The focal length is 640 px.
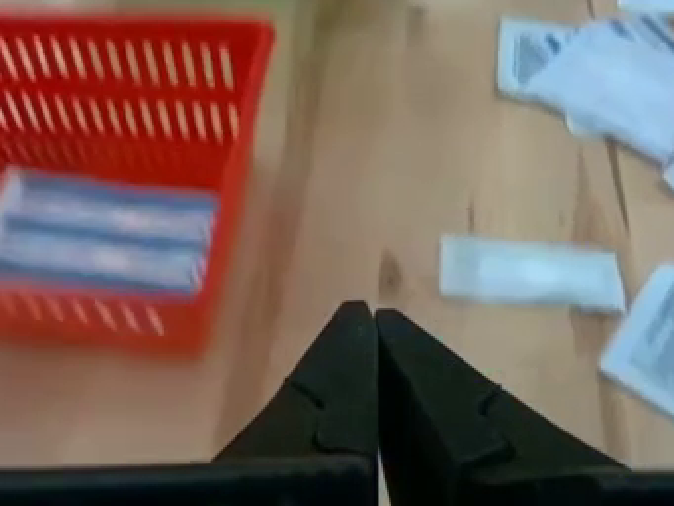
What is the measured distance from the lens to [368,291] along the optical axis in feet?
0.723

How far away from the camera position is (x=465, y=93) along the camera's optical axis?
271mm

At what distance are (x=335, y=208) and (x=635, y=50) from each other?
0.156 metres

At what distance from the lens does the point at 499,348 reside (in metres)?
0.208

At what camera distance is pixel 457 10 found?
0.301 meters

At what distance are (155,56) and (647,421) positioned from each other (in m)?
0.201

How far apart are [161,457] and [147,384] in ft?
0.079

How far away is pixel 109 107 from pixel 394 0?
148 millimetres

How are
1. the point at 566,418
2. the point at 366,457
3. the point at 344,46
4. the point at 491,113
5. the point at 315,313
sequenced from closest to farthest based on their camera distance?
the point at 366,457
the point at 566,418
the point at 315,313
the point at 491,113
the point at 344,46

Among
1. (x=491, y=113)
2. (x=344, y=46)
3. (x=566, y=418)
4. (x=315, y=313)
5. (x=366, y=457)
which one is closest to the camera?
(x=366, y=457)

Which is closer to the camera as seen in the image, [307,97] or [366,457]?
[366,457]

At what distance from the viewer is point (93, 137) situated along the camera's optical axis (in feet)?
0.825

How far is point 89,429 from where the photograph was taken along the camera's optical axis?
19.6 centimetres

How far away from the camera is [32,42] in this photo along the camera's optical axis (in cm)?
22.6

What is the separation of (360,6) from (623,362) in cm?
20.0

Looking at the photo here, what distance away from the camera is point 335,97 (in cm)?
27.2

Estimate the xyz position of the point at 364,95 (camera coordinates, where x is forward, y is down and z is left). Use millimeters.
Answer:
(272, -67, -12)

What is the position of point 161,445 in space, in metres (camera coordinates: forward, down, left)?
(0.193, 0.058, 0.053)

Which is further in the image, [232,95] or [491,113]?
[491,113]

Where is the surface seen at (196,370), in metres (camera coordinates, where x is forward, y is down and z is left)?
(0.206, 0.037, 0.045)

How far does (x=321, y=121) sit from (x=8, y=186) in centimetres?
12.4

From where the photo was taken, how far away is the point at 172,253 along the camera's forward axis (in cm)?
22.4

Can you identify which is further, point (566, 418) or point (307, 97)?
point (307, 97)
